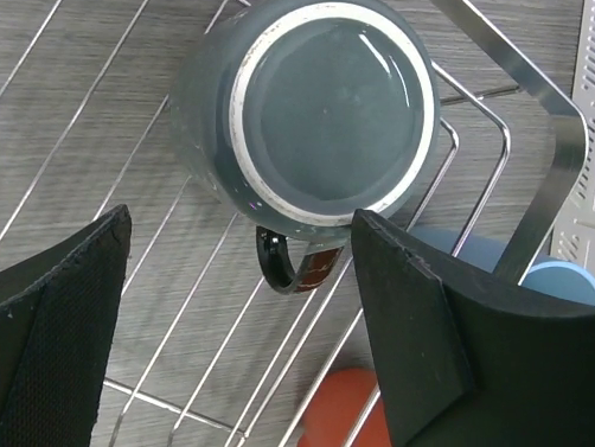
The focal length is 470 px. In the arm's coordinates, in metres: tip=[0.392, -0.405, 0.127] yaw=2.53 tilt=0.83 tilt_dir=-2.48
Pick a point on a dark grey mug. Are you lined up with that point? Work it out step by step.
Dark grey mug: pixel (306, 100)
Going straight down, the gripper lands at: (245, 221)
Error right in the picture ≈ 0.017 m
Error up in the picture ≈ 0.039 m
Picture right, in the arm's axes = (cos(yaw), sin(yaw)) = (cos(2.53), sin(2.53)) = (-0.819, 0.574)
Picture up, in the arm's axes = (-sin(yaw), cos(yaw)) = (-0.574, -0.819)
Move = error right × picture right + error up × picture up = 0.017 × (-0.819, 0.574) + 0.039 × (-0.574, -0.819) = (-0.036, -0.022) m
New position = tip + move = (0.392, -0.405) + (-0.036, -0.022) = (0.356, -0.427) m
Distance to move = √((-0.036)² + (-0.022)²) = 0.042 m
Lined up (within 0.02 m)? 0.042 ≥ 0.02, so no
